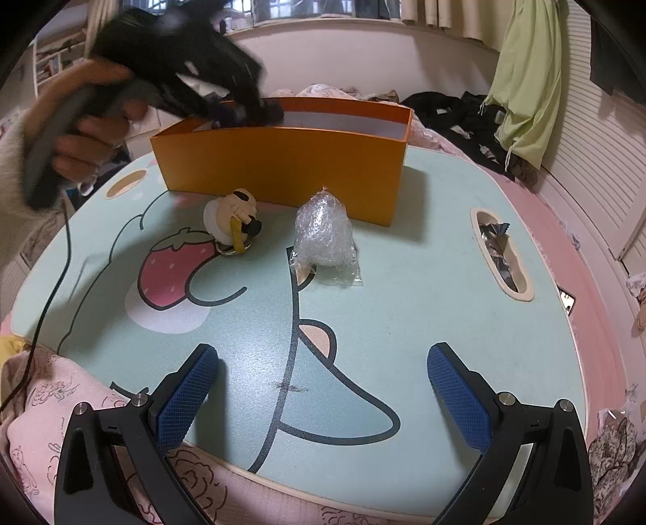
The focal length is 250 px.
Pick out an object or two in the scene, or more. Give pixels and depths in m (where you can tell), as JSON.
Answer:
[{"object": "orange box", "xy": [283, 170], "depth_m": 0.176}, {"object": "white figure keychain", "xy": [232, 218], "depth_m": 0.150}, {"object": "light green cartoon-print table", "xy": [404, 323], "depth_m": 0.130}, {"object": "green garment", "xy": [529, 81]}]

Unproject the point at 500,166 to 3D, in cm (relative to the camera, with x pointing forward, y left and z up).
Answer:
(76.8, -73.8, 45.0)

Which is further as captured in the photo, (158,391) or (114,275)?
(114,275)

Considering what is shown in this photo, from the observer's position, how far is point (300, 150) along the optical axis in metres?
0.158

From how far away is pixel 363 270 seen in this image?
156 mm

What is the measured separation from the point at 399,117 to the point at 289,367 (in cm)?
25.2

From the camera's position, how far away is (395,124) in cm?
22.3

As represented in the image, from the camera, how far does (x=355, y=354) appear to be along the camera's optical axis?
4.69 inches

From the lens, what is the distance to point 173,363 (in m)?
0.113

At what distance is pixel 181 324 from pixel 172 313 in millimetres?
12

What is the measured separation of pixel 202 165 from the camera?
0.637ft

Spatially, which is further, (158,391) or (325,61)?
(325,61)

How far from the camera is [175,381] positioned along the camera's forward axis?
0.243 ft

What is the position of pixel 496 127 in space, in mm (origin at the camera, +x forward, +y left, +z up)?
(769, -774, 657)

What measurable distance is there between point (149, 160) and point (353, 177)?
1.224 feet

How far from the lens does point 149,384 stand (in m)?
0.103

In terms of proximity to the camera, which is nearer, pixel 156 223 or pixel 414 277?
pixel 414 277

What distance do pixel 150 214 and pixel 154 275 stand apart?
98 mm
